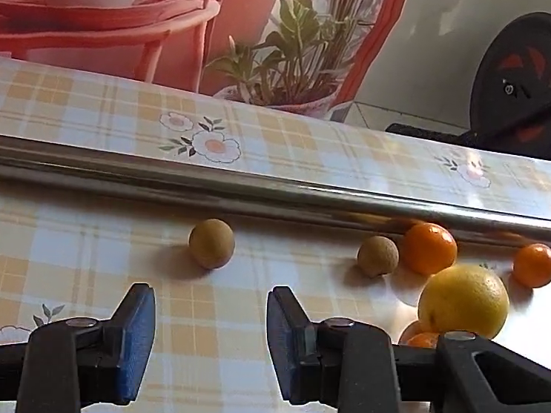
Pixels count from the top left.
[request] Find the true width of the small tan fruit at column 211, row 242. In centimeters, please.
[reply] I'd say 3 cm.
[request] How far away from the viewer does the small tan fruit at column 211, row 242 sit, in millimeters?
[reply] Roughly 320 mm.
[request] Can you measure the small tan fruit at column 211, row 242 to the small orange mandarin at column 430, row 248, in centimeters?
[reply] About 16 cm, straight-line.
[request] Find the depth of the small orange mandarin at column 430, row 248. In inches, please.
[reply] Somewhere near 14 in.
